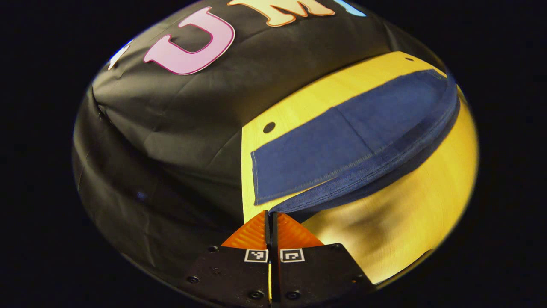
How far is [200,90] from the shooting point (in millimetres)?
392

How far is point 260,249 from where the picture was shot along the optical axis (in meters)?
0.071

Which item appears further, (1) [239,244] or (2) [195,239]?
(2) [195,239]

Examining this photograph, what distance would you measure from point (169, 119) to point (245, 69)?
391 mm

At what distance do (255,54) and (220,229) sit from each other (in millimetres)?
790

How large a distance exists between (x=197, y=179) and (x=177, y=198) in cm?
18.3

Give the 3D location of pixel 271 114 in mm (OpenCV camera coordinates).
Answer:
(-7, -185, 509)

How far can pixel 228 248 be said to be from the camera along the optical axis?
0.208 feet

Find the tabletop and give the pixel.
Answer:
(269,127)

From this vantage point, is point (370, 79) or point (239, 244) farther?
point (370, 79)

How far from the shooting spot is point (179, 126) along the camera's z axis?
18.92 inches

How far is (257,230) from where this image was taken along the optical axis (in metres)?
0.096

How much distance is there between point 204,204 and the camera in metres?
0.570

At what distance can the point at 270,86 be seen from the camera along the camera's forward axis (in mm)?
448

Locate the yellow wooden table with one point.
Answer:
(406, 222)

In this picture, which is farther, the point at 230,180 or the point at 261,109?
the point at 230,180

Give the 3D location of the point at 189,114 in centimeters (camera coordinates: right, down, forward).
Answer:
(-33.9, -19.4, 45.8)

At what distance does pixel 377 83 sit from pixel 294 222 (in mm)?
497

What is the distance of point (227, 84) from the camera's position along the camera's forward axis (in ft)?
1.324
